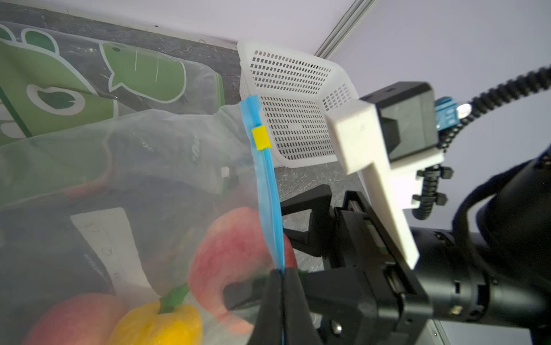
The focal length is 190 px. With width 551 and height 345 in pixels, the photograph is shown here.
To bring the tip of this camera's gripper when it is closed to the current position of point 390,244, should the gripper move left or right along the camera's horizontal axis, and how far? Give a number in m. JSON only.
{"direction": "right", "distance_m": 0.066}

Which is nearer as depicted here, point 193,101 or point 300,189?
point 193,101

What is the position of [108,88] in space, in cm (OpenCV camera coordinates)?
(-21.4, -9.6, 24.3)

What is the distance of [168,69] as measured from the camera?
0.990ft

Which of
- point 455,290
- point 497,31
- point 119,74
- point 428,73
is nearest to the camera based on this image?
point 455,290

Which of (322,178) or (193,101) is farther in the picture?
(322,178)

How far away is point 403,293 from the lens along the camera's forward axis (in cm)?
9.7

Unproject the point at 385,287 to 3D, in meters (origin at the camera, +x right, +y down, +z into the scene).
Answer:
(0.055, 0.056, 0.098)

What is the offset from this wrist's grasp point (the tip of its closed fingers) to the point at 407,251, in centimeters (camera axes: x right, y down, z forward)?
(7.2, -0.8, 1.2)

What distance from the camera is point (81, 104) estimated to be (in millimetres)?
227

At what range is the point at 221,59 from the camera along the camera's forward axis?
1.549 ft

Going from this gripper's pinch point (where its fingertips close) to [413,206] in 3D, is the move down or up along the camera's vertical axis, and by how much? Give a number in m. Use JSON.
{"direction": "up", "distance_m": 0.029}

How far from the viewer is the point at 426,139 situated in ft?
0.329

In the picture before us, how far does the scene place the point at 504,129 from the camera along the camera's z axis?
40.0 cm

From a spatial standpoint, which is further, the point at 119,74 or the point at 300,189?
the point at 300,189

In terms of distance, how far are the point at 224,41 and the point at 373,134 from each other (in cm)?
55.1

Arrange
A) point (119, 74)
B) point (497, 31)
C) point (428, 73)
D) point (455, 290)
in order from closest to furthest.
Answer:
point (455, 290) → point (119, 74) → point (497, 31) → point (428, 73)

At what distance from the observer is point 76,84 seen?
0.232 m

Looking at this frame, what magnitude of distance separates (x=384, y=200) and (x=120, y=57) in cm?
34.5

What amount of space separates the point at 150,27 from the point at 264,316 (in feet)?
1.768

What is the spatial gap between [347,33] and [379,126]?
26.35 inches

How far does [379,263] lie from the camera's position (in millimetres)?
107

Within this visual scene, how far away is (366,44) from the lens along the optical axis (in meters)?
0.584

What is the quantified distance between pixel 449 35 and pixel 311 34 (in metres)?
0.348

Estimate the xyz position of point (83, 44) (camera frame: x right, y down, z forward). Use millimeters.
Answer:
(-237, -143, 235)

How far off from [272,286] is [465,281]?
11.3cm

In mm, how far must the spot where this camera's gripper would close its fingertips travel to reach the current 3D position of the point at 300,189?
364
